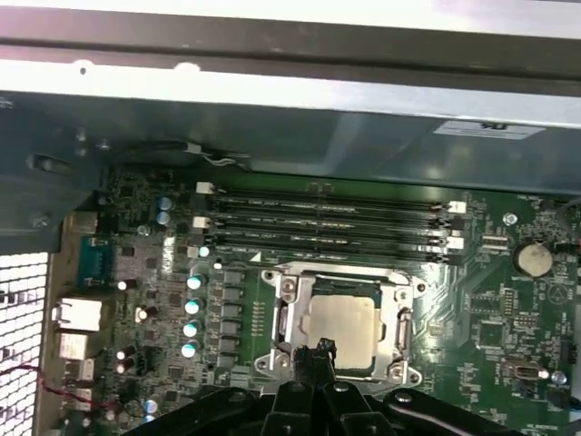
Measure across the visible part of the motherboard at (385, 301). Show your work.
Actual span: about 30.6 cm
Opposite edges: (62, 301), (574, 301)
Apparent span = 574 - 62 = 512 px
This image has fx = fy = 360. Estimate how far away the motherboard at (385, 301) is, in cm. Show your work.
Distance = focal length * actual span / apparent span = 360 * 30.6 / 512 = 21.5 cm
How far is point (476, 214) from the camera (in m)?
0.225
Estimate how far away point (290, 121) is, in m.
0.132
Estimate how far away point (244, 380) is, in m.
0.225
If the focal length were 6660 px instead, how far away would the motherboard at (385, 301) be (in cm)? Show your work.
Distance = focal length * actual span / apparent span = 6660 * 30.6 / 512 = 398.0 cm
